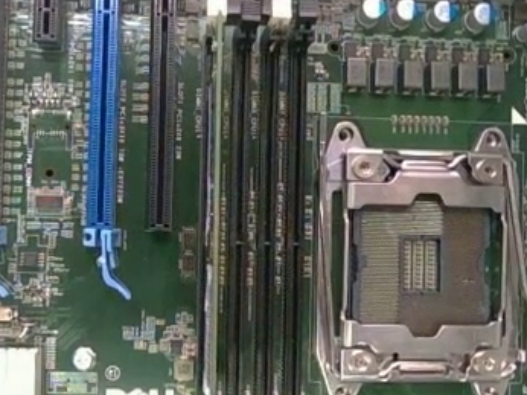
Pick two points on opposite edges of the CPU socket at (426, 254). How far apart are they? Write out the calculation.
Physical size ≈ 8.4 cm
Edge pixels: (426, 151), (426, 382)
Apparent size = 382 - 151 = 231 px
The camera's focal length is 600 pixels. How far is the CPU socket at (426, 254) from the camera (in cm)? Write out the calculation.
Distance from the camera = focal length · physical size / apparent size = 600 · 8.4 / 231 = 21.8 cm
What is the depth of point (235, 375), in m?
0.213
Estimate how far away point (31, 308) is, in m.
0.214
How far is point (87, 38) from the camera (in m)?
0.218
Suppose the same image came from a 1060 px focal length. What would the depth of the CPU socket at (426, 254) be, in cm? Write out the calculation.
Distance from the camera = focal length · physical size / apparent size = 1060 · 8.4 / 231 = 38.5 cm
